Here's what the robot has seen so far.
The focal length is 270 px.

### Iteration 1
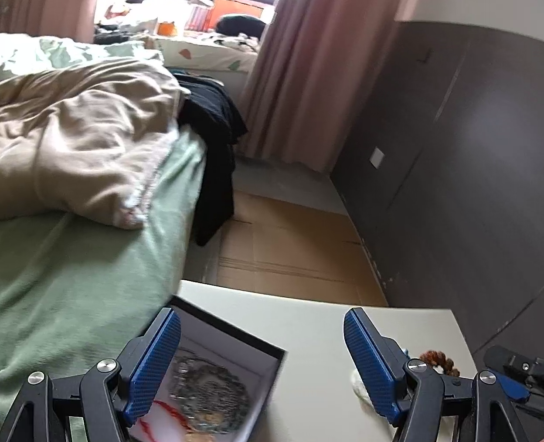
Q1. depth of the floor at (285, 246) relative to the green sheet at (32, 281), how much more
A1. 89.5 centimetres.

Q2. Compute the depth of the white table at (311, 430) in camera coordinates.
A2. That's 18.9 centimetres.

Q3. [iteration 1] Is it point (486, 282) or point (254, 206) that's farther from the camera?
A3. Point (254, 206) is the more distant one.


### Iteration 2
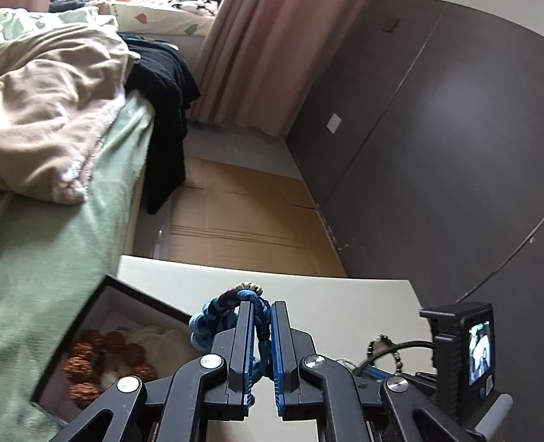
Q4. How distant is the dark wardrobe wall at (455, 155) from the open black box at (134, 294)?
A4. 87.1 centimetres or so.

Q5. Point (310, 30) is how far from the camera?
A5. Depth: 116.8 centimetres.

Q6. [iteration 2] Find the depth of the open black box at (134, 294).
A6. Somewhere near 17.4 centimetres.

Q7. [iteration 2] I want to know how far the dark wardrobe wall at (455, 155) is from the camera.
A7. It's 67.0 centimetres away.

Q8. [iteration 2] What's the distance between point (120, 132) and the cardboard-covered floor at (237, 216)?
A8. Estimated: 67.6 centimetres.

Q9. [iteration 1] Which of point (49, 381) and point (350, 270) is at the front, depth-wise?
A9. The nearer one is point (49, 381).

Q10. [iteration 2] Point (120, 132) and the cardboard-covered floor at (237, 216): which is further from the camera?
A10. the cardboard-covered floor at (237, 216)

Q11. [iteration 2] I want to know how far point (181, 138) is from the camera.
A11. It's roughly 85.5 centimetres from the lens.

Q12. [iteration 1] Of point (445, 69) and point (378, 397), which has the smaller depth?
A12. Point (378, 397) is closest.

